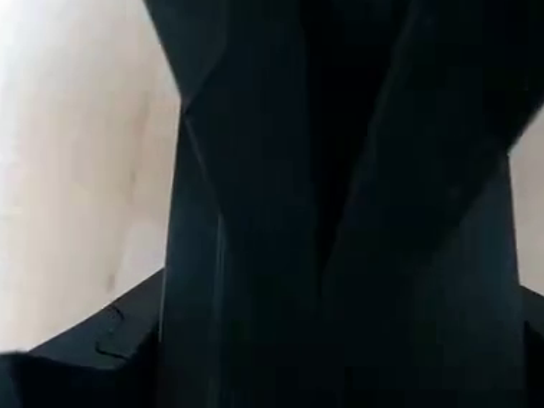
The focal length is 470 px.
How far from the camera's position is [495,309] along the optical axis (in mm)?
66

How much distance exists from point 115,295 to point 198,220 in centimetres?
5.9

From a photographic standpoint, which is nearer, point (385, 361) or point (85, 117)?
point (385, 361)

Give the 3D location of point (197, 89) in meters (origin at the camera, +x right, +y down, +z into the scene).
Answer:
(-0.008, -0.012, 0.047)

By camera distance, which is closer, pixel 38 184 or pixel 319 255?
pixel 319 255

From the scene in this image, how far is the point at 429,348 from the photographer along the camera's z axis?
63 millimetres

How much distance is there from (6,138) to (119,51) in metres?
0.041

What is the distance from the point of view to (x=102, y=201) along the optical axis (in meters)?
0.124

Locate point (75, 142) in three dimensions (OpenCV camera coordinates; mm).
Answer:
(-55, -17, 131)

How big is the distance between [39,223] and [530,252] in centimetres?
12.8

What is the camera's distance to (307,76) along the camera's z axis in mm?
44

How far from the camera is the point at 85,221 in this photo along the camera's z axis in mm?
122

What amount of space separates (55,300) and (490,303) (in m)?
0.100

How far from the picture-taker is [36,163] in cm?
12.9

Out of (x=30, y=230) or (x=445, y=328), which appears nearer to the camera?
(x=445, y=328)

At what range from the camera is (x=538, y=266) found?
0.117 m

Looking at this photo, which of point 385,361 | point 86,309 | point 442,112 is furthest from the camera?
point 86,309

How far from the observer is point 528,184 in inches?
4.85

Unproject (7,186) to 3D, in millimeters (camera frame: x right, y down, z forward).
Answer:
(-72, -5, 127)

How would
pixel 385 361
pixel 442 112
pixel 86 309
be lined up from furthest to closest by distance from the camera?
pixel 86 309
pixel 385 361
pixel 442 112

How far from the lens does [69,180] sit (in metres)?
0.127
